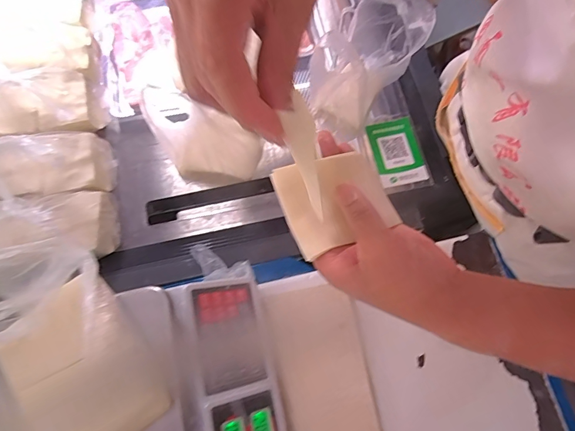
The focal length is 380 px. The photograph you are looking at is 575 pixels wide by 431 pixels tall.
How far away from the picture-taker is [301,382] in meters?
0.49

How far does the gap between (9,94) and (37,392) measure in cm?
47.3

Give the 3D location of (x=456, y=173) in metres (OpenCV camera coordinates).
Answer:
(0.231, -0.057, 0.511)

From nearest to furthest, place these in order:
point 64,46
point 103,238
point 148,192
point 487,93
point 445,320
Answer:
point 445,320 < point 487,93 < point 103,238 < point 64,46 < point 148,192

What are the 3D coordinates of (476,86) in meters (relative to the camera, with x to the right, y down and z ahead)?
(0.196, -0.134, 0.386)

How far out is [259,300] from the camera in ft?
1.72

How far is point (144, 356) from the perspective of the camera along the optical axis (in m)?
0.40

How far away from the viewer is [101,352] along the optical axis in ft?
1.28

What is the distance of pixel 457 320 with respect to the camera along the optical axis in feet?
0.90

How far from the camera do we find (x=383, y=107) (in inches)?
31.47

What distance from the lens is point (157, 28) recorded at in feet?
3.68

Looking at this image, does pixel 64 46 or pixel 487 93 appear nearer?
pixel 487 93

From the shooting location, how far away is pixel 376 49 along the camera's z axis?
67.9 cm

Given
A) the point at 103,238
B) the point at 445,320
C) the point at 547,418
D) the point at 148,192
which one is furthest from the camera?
the point at 148,192

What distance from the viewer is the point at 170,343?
1.382ft

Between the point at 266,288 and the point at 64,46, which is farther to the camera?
the point at 64,46

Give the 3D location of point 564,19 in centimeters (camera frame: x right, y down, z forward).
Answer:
(15.6, -11.1, 20.7)

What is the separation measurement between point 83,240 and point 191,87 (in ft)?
1.48

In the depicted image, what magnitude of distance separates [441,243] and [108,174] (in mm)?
536

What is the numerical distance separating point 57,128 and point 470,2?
129.7 cm

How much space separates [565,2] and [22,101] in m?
0.72

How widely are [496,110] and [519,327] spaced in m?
0.21
